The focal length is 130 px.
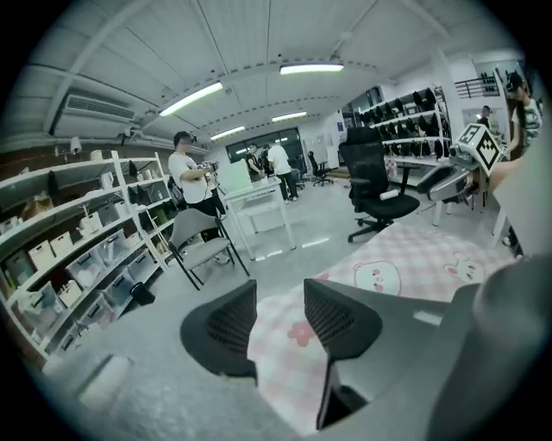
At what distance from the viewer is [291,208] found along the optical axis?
2860 millimetres

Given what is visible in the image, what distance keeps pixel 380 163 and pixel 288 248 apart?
141.8 centimetres

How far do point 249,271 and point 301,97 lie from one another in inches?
185.38

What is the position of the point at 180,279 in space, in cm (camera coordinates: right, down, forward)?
(-128.4, 82.6, 138.9)

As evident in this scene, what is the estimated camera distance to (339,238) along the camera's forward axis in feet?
4.785

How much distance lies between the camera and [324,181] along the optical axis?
468.8cm

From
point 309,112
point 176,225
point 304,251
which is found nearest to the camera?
point 176,225

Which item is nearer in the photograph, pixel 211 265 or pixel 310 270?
pixel 310 270

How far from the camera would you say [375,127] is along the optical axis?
2.250 m

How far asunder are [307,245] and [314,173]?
11.410 feet

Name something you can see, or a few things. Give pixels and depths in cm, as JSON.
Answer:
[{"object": "black office chair", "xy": [376, 185], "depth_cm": 117.6}, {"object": "folding chair", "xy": [197, 241], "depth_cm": 239.0}]

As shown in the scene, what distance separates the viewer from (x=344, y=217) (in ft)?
6.146

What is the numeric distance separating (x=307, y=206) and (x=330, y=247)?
148.9cm

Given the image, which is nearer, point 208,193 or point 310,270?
point 310,270

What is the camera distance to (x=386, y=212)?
0.846m

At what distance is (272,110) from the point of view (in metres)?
3.676

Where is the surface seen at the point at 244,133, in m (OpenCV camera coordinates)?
(-1.363, -3.443, 4.685)

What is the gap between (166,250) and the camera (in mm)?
1832
